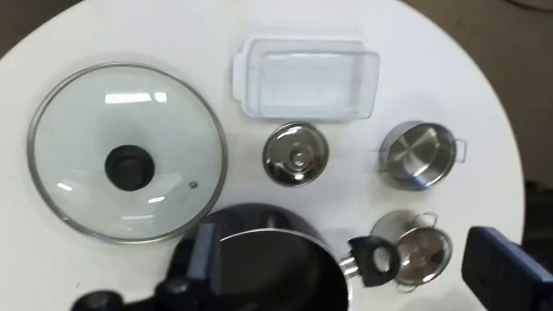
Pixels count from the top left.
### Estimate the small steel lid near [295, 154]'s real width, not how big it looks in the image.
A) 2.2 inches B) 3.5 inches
B)

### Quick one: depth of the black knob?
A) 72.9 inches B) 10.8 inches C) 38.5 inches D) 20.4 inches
D)

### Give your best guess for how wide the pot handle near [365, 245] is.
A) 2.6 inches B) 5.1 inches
A)

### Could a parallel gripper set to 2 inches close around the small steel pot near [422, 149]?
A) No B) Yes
A)

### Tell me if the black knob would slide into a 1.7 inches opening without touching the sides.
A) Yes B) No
B)

